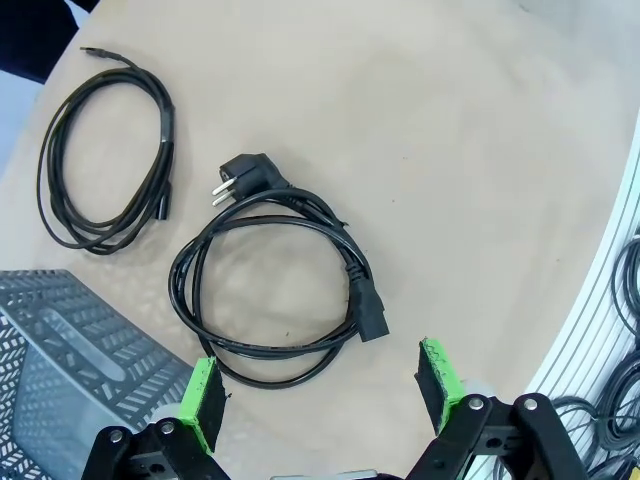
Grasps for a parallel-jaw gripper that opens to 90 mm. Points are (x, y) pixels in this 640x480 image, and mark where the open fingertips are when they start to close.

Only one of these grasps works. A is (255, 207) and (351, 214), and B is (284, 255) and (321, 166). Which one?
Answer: B

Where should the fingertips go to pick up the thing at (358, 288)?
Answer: [[251, 183], [267, 241]]

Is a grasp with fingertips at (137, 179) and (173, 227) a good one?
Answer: Yes

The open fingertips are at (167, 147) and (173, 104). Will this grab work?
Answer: No

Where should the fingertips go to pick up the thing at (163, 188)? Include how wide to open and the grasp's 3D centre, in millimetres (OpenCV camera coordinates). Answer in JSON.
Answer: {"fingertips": [[131, 170], [193, 192]], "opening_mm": 64, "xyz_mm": [-140, -65, 277]}

